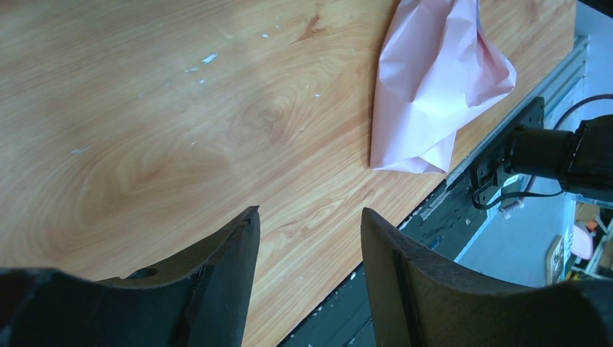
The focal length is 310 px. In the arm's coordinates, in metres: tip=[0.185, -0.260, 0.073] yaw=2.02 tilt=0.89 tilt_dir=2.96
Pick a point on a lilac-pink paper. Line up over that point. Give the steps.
Lilac-pink paper: pixel (445, 76)
Going straight down, the gripper lands at: (247, 184)
Error right in the picture: about 0.130 m
Error up in the picture: about 0.074 m
Picture right, in the arm's axes = (cos(yaw), sin(yaw)) = (cos(2.02), sin(2.02)) = (-0.434, 0.901)
Picture up, in the arm's axes = (-sin(yaw), cos(yaw)) = (-0.901, -0.434)
Move = error right * picture right + error up * picture up = 0.130 * (-0.434, 0.901) + 0.074 * (-0.901, -0.434) = (-0.123, 0.085) m
Target = tip + move = (0.185, -0.260) + (-0.123, 0.085) = (0.062, -0.175) m
Length of the move = sqrt((-0.123)^2 + 0.085^2) = 0.150 m
Lined up before moving (within 0.02 m)? 0.150 >= 0.02, so no
